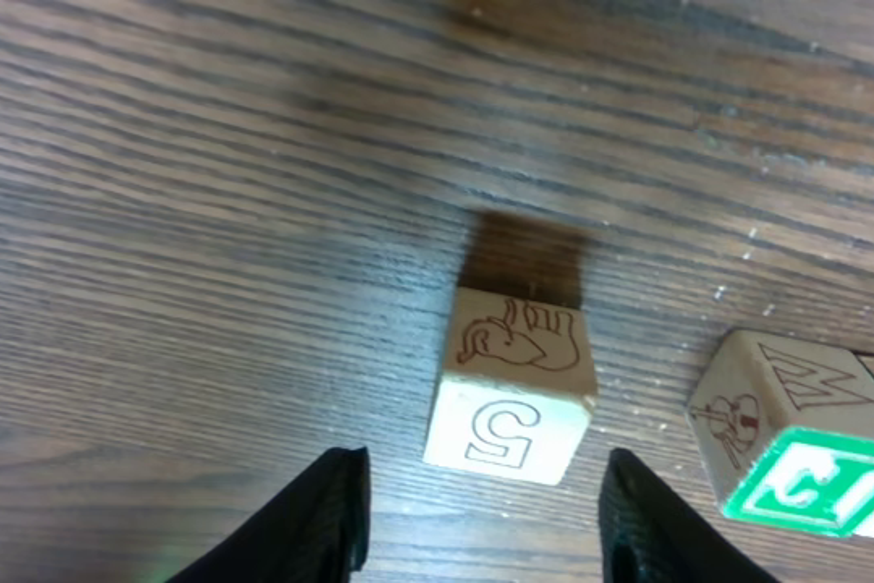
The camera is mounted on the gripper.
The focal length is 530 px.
Up or down, going by the wrist camera, to point the end effector at the cube at 517,391? up
How far do I shift left or right to line up with the cube at 517,391 (centimeters)? 1.0 centimeters to the right
What's the approach distance from the fingertips to the cube at 517,391 (centimeters)? 1.0 centimeters
